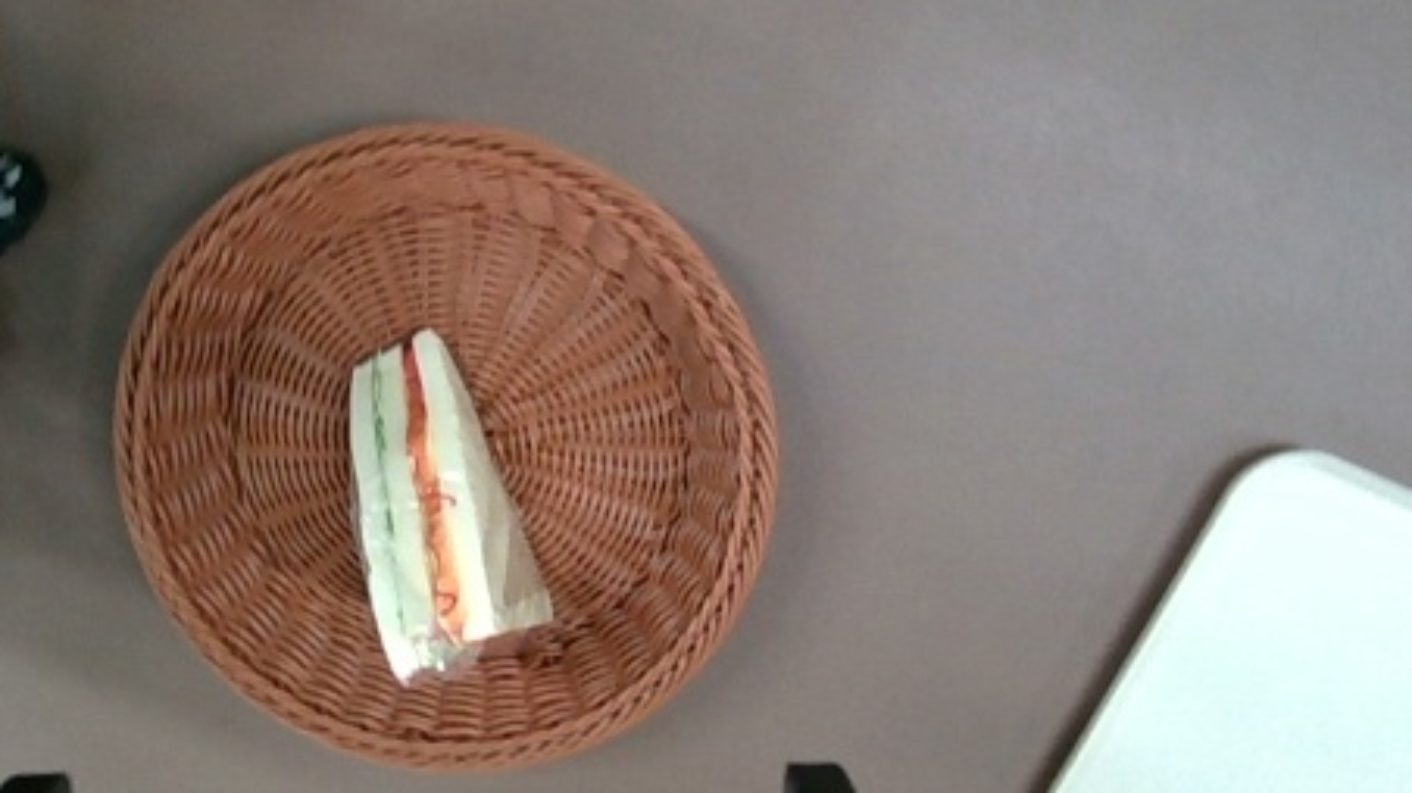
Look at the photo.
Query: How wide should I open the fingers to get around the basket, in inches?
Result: 11.5 inches.
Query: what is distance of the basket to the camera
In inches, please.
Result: 22.3 inches.
